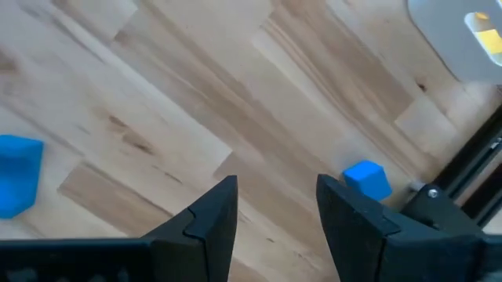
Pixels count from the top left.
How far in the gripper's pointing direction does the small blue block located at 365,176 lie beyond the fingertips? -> 12.5 centimetres
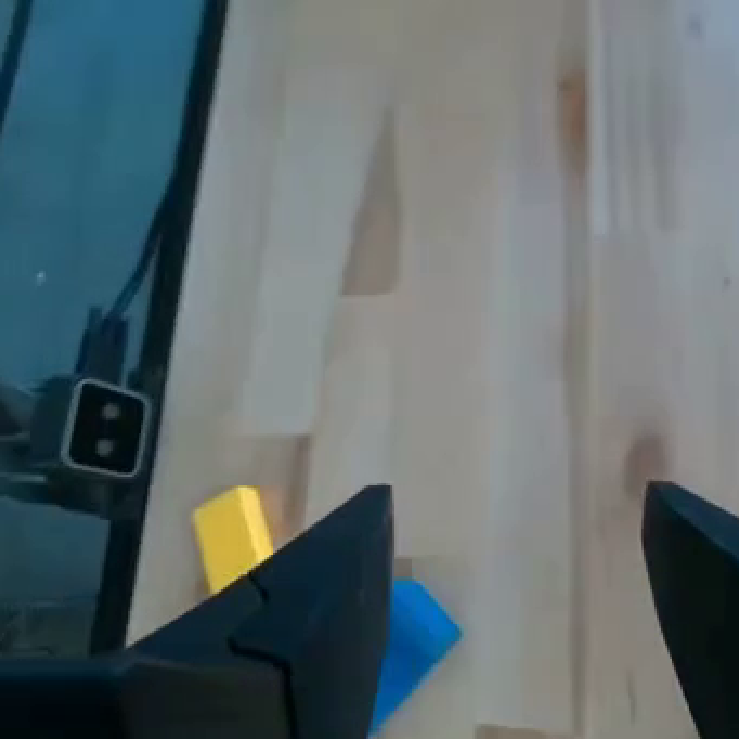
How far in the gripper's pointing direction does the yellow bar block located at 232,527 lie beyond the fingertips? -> 18.6 centimetres
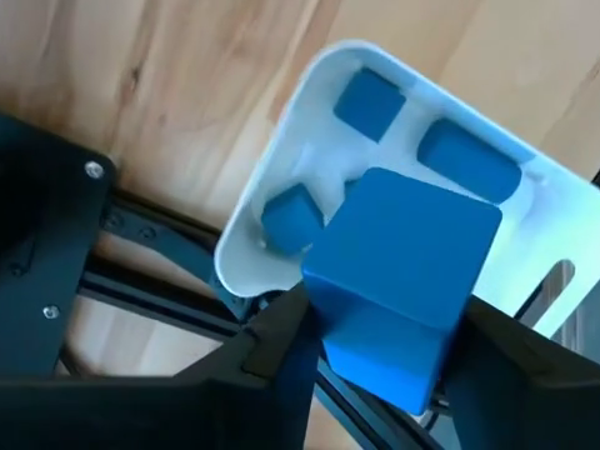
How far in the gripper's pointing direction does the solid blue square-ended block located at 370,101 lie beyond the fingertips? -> 14.4 centimetres
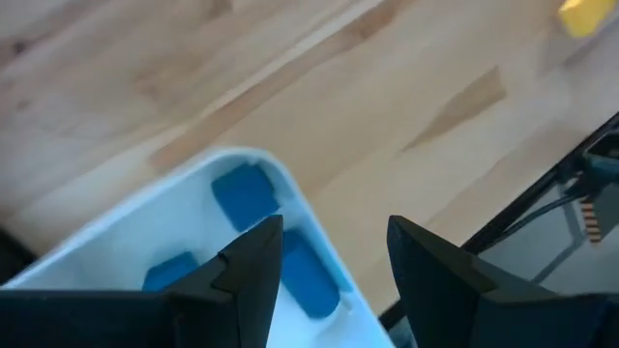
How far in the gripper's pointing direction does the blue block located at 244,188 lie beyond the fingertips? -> 8.0 centimetres
